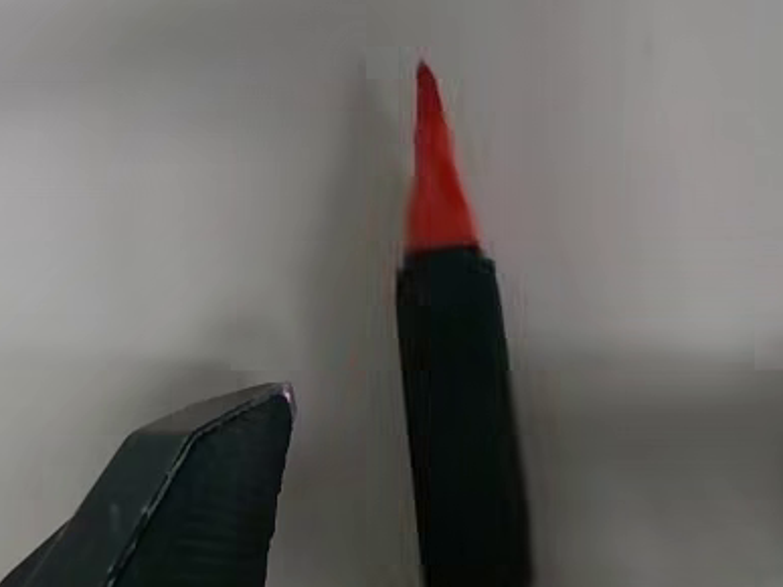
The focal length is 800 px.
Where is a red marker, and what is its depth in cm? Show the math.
Pixel: (470, 500)
Edges: (412, 451), (516, 441)
Size in pixels = sqrt((516 - 412)^2 + (451 - 441)^2) = 104 px
Actual size: about 1.3 cm
Distance = focal length * actual size / size in pixels = 800 * 1.3 / 104 = 10.0 cm
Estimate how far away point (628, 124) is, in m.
0.120
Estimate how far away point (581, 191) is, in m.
0.118
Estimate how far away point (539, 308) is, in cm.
11.4
